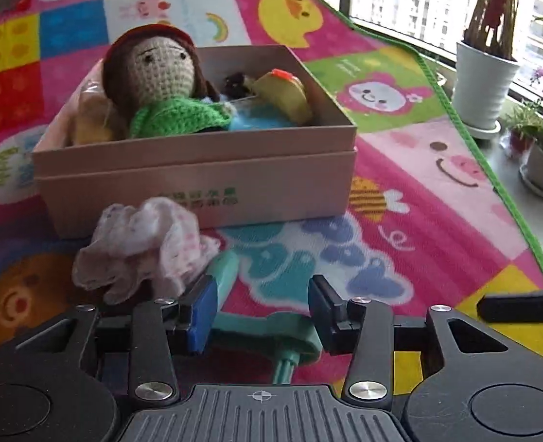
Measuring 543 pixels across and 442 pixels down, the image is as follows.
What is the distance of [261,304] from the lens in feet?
0.64

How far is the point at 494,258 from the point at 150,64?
27.4 cm

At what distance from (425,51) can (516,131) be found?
2.944 ft

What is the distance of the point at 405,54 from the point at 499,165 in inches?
45.05

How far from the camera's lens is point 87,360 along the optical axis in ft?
0.23

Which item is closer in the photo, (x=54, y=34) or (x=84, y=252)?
(x=84, y=252)

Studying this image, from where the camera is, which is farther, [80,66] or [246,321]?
[80,66]

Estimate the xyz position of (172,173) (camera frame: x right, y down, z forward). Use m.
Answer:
(-0.056, -0.027, 0.201)

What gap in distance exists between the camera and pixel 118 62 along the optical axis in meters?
0.22

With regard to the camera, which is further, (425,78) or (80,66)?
(425,78)

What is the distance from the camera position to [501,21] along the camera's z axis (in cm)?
113.5

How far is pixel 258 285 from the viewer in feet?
0.67

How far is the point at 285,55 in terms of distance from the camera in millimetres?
336

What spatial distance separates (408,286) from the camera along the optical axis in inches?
8.11

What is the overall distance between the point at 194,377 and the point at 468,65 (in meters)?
1.60

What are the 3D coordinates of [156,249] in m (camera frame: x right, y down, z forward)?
(-0.056, 0.015, 0.171)

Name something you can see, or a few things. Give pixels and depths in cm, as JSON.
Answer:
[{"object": "yellow toy", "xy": [284, 95], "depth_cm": 25.7}, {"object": "frilly pink cloth", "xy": [143, 251], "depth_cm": 16.9}, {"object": "tall potted plant", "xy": [485, 90], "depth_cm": 128.6}, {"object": "crocheted doll", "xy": [162, 81], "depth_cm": 22.4}, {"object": "teal plastic toy", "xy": [264, 329], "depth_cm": 14.2}, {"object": "pink cardboard box", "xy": [201, 188], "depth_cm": 21.1}]

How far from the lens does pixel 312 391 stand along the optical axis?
0.209 ft
